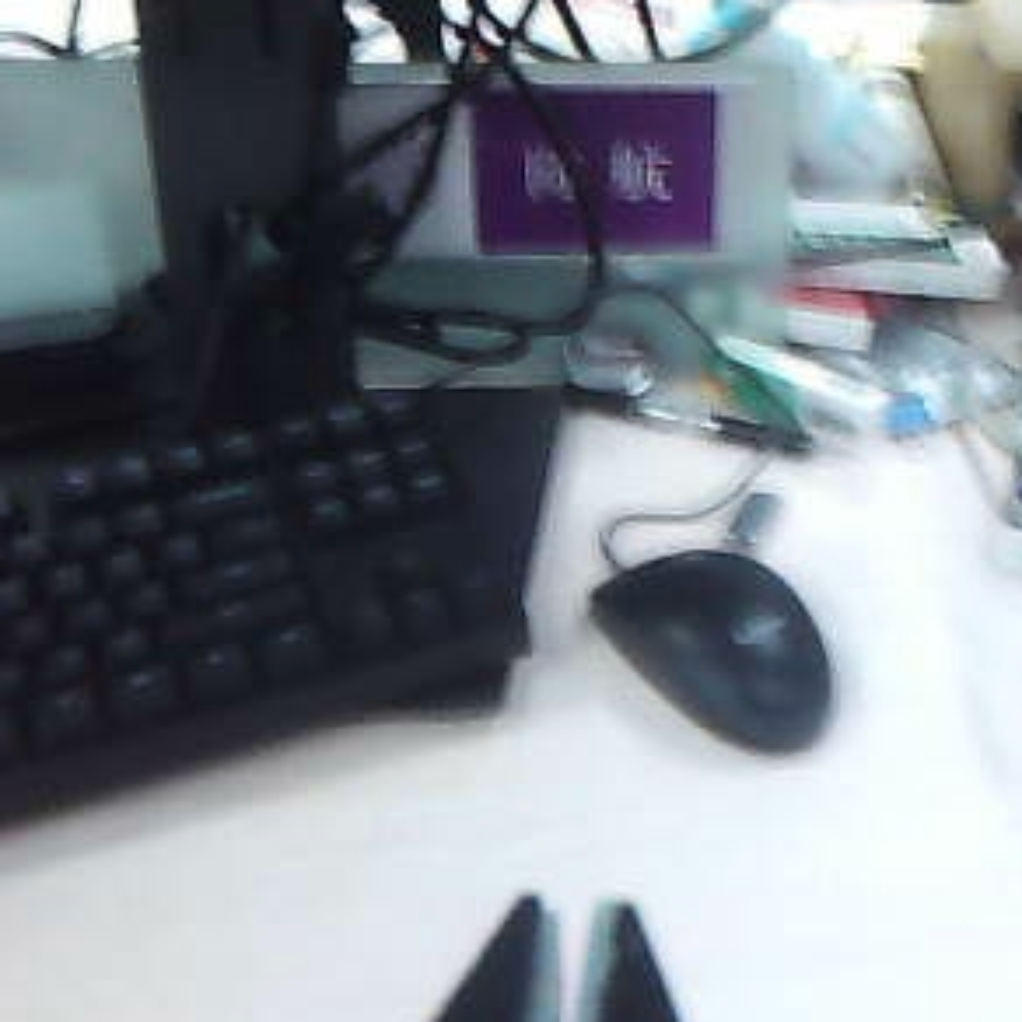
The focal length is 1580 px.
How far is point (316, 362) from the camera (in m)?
0.669
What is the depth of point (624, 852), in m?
0.519
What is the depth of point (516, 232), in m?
0.724
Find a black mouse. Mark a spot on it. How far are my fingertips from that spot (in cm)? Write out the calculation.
Where the fingertips would meet: pixel (574, 921), depth ≈ 9.5 cm
Black mouse: pixel (719, 631), depth ≈ 56.7 cm
Forward = object depth − fingertip depth = 56.7 − 9.5 = 47.2 cm
Right of the fingertips ≈ 0.5 cm
Down from the fingertips ≈ 8.6 cm
Straight-line distance = √(forward² + right² + down²) = √(47.2² + 0.5² + 8.6²) = 48.0 cm
